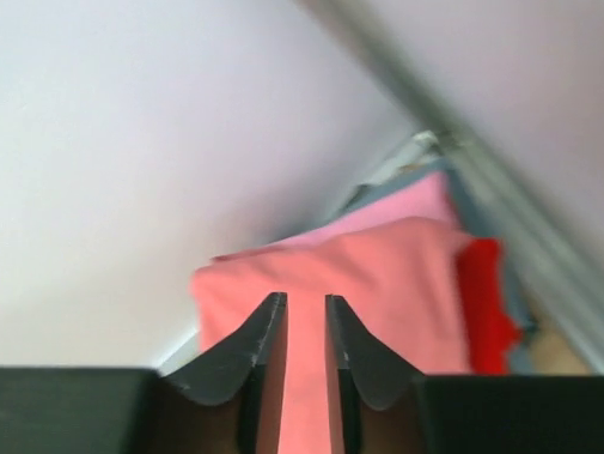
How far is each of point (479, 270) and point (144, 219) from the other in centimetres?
28.1

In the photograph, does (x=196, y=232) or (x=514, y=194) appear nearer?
(x=514, y=194)

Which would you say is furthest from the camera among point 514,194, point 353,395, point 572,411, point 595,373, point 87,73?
point 514,194

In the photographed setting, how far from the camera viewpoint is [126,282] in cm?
47.1

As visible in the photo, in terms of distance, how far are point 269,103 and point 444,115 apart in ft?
0.577

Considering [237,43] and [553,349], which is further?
[553,349]

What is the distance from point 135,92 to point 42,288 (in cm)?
21.9

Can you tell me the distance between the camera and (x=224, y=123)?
37.2 centimetres

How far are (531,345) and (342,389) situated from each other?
0.363 metres

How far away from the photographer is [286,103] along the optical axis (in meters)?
0.385

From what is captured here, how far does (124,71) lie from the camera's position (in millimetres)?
301

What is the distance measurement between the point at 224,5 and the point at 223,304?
222 mm

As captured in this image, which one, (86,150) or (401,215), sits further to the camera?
(401,215)

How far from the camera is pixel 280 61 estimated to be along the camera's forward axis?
35.0 centimetres

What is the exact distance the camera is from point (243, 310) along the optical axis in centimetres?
37.7

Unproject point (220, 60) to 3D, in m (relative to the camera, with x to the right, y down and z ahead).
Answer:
(-0.056, -0.114, 0.327)

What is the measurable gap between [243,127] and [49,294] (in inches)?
9.43

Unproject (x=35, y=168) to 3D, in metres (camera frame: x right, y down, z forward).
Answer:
(-0.184, -0.040, 0.326)

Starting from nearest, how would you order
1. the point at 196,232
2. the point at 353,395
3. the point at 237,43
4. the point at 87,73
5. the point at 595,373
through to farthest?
the point at 353,395
the point at 87,73
the point at 237,43
the point at 595,373
the point at 196,232

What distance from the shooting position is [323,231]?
43.7cm

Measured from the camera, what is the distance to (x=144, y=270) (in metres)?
0.471

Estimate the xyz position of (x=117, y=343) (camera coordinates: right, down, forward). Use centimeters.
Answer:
(-21.9, 13.8, 55.4)

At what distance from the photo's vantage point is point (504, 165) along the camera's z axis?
40.5 centimetres
